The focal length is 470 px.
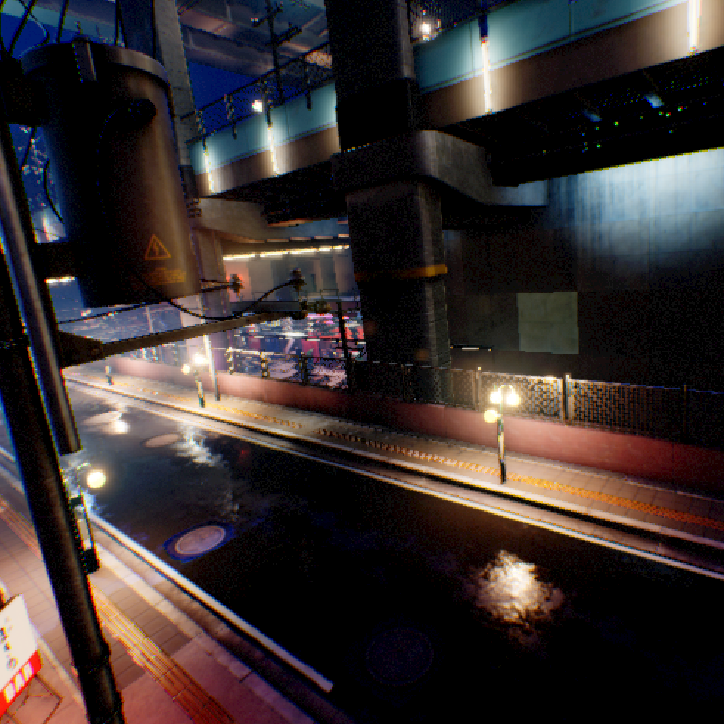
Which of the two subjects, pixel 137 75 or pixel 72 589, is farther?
pixel 72 589

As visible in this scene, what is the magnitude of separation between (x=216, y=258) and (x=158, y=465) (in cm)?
1254

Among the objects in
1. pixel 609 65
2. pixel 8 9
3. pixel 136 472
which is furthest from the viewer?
pixel 8 9

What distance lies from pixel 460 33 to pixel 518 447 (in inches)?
470

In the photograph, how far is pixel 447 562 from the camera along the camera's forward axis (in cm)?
915

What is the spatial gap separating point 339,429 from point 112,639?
8905 millimetres

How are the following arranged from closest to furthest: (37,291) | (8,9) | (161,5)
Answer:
(37,291), (161,5), (8,9)

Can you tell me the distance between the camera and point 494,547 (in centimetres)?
935

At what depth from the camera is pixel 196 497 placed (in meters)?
13.3

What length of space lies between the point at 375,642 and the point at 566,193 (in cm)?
1968

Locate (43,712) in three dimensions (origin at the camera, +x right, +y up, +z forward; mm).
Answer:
(-4377, -4856, 7143)

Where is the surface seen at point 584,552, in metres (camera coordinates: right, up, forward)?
(4.26, -3.61, 8.81)

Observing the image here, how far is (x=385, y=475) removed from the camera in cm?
1299

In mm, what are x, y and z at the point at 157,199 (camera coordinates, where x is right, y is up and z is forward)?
(-1378, 1107, 3289)

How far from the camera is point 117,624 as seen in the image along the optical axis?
8629mm

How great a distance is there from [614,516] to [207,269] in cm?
2175

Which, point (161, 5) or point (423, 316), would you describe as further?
point (161, 5)

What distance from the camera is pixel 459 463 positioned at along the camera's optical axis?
41.3ft

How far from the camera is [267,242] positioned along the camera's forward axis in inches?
1119

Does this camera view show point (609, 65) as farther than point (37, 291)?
Yes

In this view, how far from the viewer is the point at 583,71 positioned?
36.9 ft

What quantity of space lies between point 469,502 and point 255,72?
4586cm

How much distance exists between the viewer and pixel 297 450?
51.0ft
